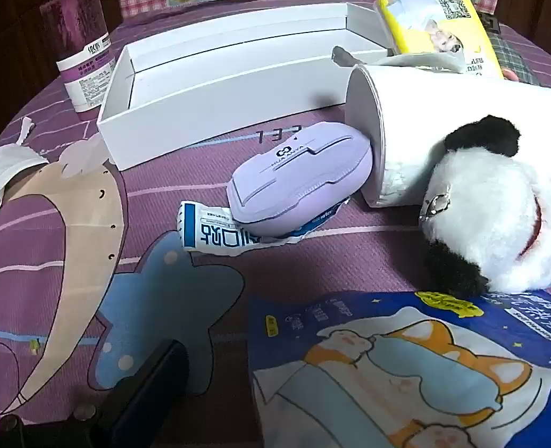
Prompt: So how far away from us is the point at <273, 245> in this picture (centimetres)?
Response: Around 14.7 cm

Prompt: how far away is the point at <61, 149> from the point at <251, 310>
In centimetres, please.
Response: Around 24.2 cm

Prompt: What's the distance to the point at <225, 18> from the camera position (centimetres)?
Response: Around 31.3 cm

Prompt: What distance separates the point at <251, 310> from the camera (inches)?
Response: Around 4.9 in

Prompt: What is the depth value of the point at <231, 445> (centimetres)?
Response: Around 9.4 cm

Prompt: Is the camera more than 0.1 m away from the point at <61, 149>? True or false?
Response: True

